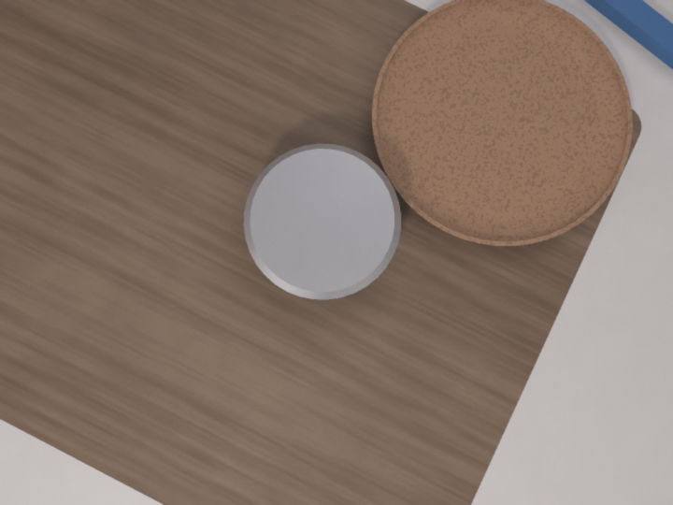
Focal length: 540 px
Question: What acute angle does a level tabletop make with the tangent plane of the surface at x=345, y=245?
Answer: 0 degrees

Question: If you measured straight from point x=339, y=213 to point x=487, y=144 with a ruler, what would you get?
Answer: 0.11 meters

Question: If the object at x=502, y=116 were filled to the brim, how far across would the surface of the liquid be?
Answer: 0.15 meters

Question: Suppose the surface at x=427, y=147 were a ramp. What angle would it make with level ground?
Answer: 0 degrees

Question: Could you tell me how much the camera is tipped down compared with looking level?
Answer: 85 degrees

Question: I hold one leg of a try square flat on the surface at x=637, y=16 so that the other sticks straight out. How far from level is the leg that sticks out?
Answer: 90 degrees

